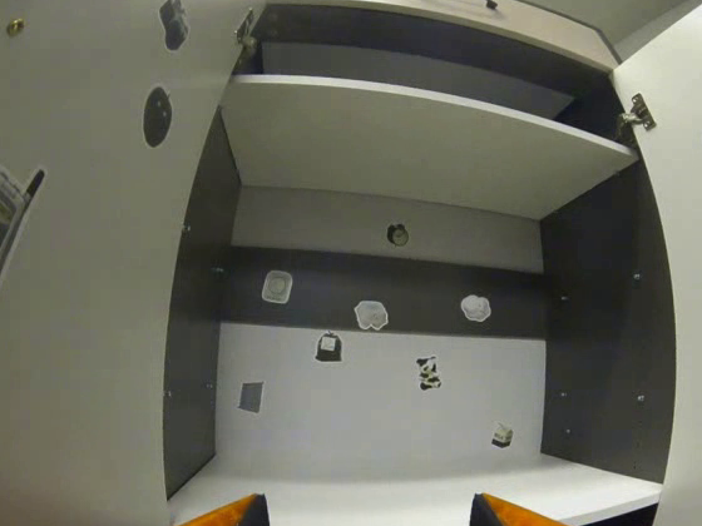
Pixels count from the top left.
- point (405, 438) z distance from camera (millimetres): 505
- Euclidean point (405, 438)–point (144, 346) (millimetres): 421
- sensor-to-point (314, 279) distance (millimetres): 558
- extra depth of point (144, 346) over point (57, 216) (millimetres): 89
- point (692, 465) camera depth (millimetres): 218
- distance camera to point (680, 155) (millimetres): 303
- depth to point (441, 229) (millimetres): 599
